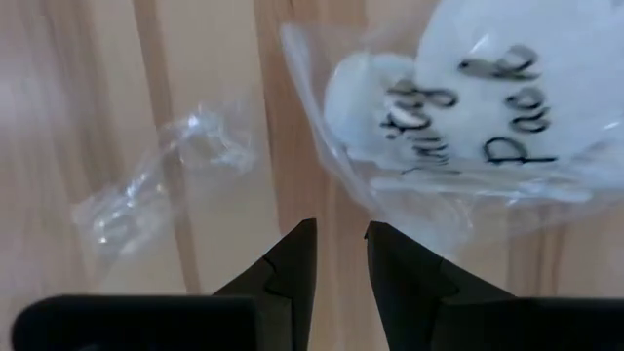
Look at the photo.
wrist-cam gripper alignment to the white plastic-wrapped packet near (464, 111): 1.2 inches to the right, 1.7 inches up
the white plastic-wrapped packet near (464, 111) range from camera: 3.3 inches
